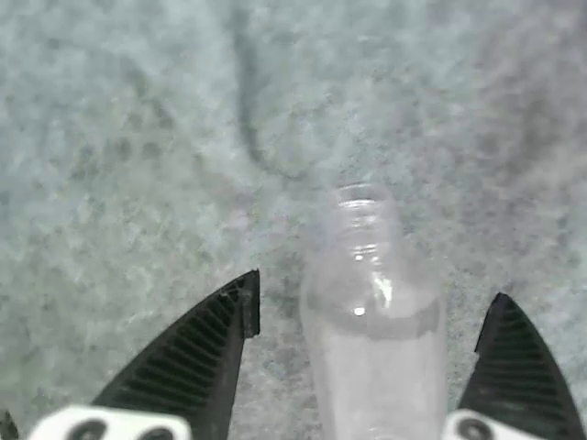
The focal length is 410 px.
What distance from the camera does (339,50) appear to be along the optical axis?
115 millimetres

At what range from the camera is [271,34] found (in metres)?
0.11

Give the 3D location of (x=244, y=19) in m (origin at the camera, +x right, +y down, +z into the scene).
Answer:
(-0.015, -0.053, 0.110)

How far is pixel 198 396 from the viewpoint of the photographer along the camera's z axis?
0.09 m

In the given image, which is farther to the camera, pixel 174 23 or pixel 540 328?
pixel 540 328

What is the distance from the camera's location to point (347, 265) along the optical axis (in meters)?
0.14

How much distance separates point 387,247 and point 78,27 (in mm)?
110

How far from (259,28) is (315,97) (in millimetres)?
24

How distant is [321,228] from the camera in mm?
136

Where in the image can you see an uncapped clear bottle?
(371, 316)

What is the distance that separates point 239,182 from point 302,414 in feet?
0.33

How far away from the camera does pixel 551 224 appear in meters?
0.14

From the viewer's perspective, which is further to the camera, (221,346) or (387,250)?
(387,250)

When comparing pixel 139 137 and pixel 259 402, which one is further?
pixel 259 402

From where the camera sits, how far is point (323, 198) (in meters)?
0.13

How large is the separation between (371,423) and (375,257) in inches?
2.50

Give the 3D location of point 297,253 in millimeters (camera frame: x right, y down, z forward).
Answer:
(-1, 11, 139)

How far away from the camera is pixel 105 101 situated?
0.12 metres
